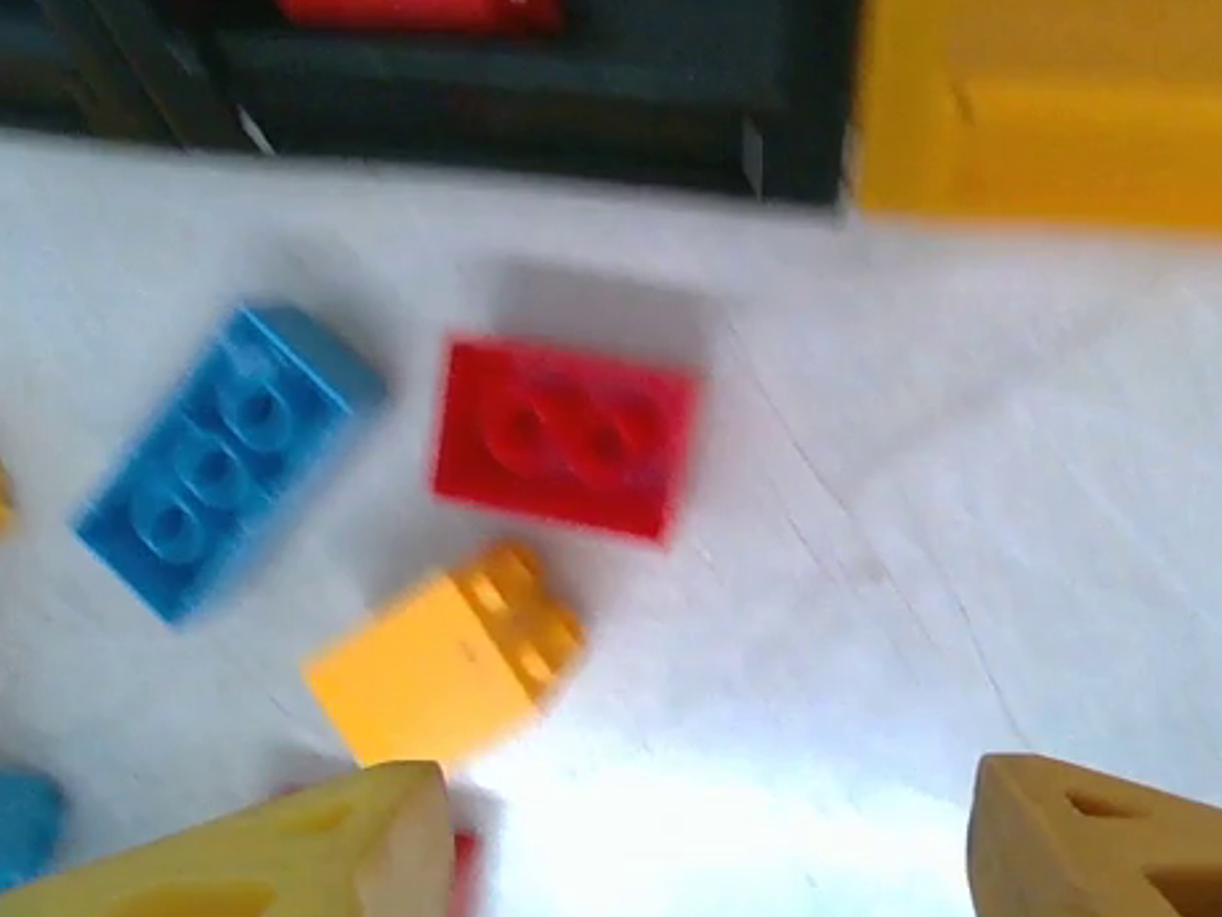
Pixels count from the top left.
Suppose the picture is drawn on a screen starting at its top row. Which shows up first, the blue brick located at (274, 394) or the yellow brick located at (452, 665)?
the blue brick

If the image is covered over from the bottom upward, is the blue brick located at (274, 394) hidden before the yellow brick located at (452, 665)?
no

